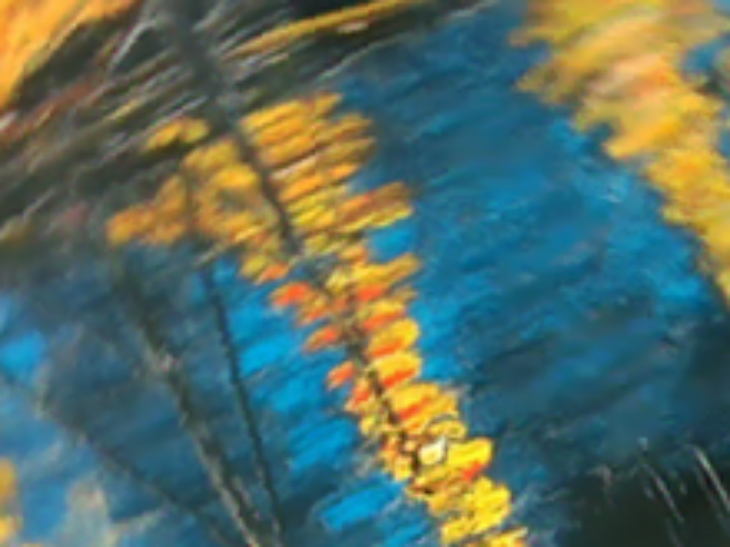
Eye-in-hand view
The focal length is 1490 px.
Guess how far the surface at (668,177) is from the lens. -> 422 millimeters.
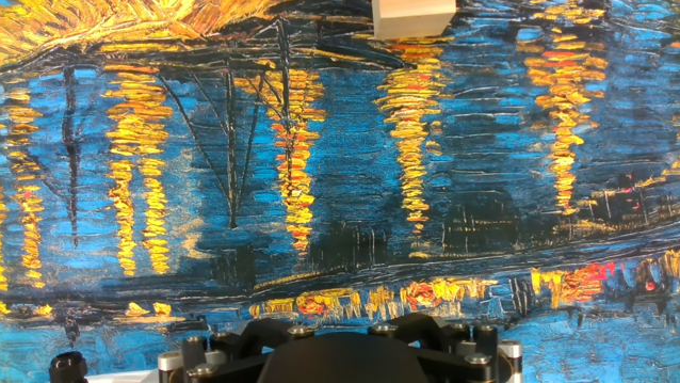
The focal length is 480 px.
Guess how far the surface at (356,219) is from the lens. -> 444 millimeters.
